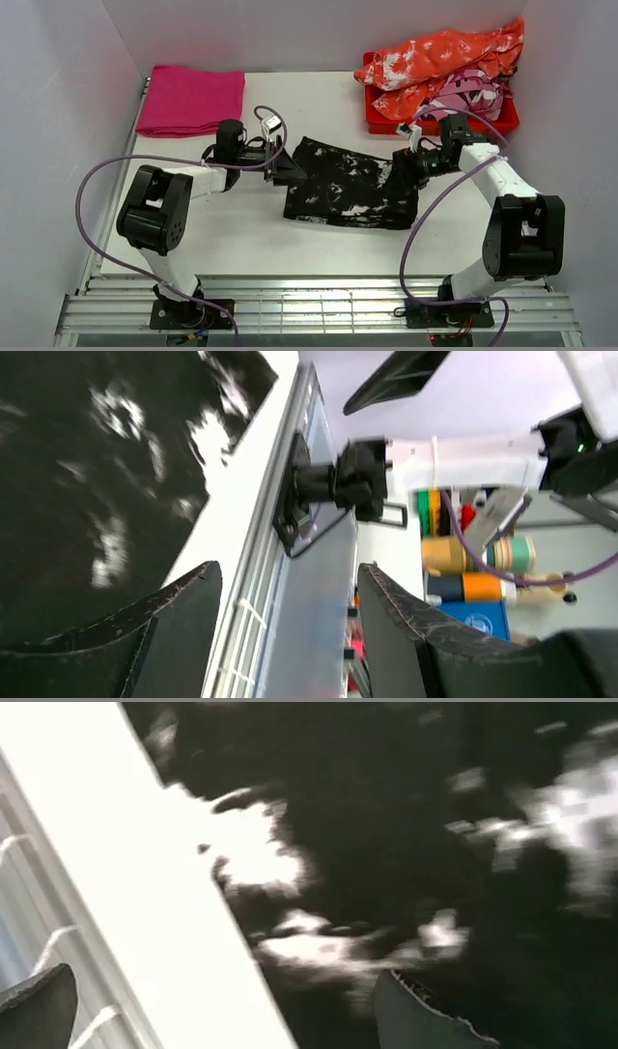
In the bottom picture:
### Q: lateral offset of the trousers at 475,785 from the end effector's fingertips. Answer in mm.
79 right

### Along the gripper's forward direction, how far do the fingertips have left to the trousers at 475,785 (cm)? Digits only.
7

